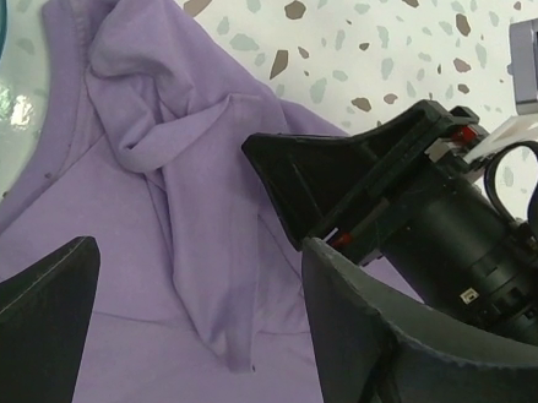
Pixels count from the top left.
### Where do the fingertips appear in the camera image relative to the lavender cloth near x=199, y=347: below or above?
above

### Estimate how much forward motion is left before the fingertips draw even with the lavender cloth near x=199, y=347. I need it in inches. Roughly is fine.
2

